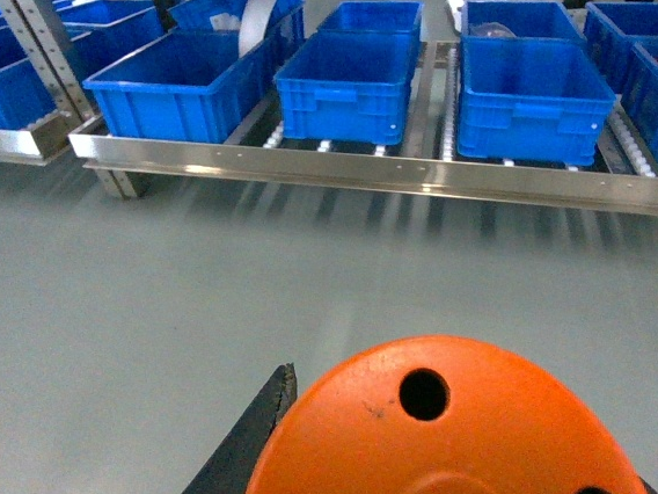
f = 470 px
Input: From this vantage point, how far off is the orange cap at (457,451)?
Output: 6.6 centimetres
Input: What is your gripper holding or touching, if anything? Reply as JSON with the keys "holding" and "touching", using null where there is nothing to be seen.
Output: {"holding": null, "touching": null}
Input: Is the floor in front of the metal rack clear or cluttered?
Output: The floor in front of the rack is clear.
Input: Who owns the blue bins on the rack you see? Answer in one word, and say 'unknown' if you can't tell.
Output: Unknown
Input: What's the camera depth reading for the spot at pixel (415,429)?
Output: 6.8 centimetres
